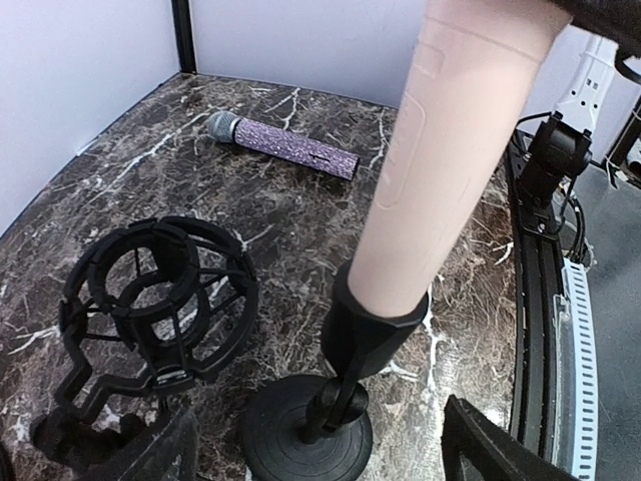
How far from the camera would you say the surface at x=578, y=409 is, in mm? about 268 mm
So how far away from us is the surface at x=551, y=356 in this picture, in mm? about 310 mm
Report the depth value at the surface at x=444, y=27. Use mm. about 68 mm
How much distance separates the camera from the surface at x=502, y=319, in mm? about 342 mm
